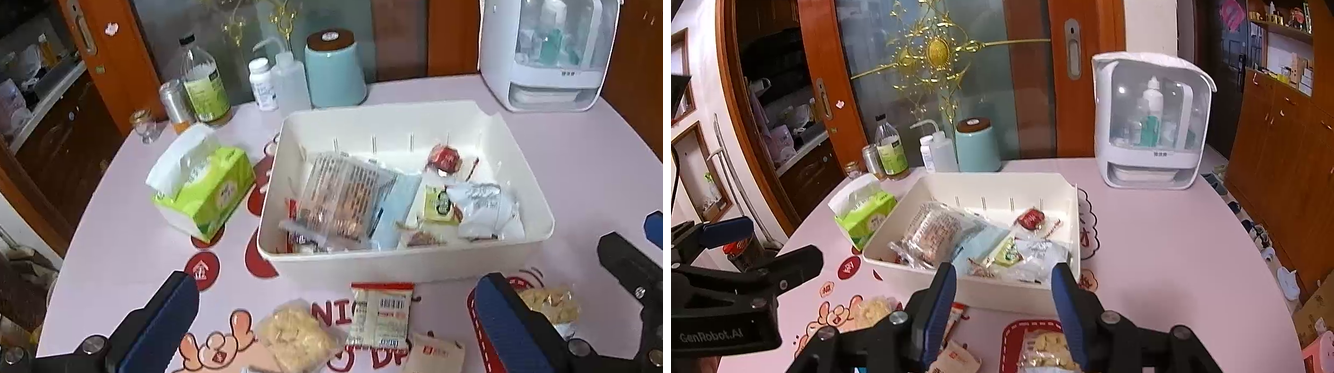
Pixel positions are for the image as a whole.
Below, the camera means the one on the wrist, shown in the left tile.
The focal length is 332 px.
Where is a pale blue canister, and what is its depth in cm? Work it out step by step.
Location: (335, 69)
Edge pixels: (306, 73), (360, 64)
Apparent size = sqrt((360 - 306)**2 + (73 - 64)**2) = 55 px
Physical size ~ 10.0 cm
Depth = focal length * physical size / apparent size = 332 * 10.0 / 55 = 60.4 cm
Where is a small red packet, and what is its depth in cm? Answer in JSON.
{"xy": [444, 158], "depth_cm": 45.9}
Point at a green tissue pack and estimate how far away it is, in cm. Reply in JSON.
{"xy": [204, 187], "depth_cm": 42.5}
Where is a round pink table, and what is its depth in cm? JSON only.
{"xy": [576, 161], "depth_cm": 45.9}
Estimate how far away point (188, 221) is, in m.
0.41
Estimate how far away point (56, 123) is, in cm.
110.1
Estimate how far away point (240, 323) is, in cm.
35.4
